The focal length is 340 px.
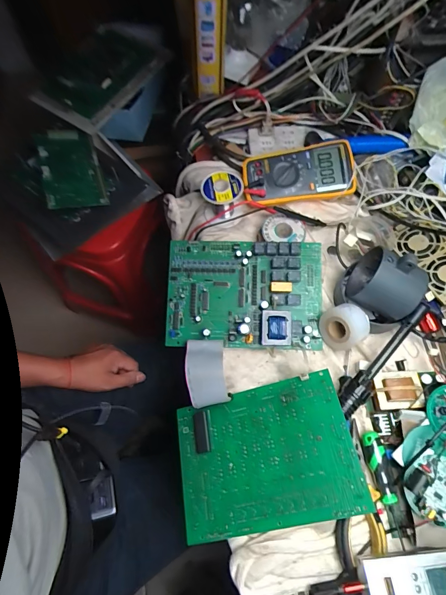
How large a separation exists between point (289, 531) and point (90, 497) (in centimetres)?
23.8

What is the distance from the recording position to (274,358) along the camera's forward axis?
48.5cm

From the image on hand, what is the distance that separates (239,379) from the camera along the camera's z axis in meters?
0.475

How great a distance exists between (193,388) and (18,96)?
821 millimetres

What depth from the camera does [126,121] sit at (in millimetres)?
799

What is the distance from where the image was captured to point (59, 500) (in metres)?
0.411

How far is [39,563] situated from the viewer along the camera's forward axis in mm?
350

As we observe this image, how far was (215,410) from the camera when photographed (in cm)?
46.8

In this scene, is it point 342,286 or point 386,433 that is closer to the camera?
point 386,433

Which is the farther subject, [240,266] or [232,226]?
[232,226]

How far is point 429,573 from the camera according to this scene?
360 mm

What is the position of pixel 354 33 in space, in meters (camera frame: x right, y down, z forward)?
(0.228, -0.458, 0.595)

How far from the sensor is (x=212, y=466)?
1.431ft

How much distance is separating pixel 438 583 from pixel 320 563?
119mm

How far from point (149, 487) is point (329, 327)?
0.393 m

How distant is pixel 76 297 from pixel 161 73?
25.79 inches

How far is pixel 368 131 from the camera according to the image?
623 mm

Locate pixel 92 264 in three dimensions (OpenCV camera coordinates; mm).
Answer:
(-311, -79, 821)

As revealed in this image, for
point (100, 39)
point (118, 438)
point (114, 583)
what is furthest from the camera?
point (100, 39)

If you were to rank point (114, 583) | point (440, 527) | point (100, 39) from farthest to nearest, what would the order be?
point (100, 39) → point (114, 583) → point (440, 527)

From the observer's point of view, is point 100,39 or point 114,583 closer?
point 114,583

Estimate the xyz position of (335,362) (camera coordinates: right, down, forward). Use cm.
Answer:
(16.0, 9.2, 49.0)

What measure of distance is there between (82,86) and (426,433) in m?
0.914
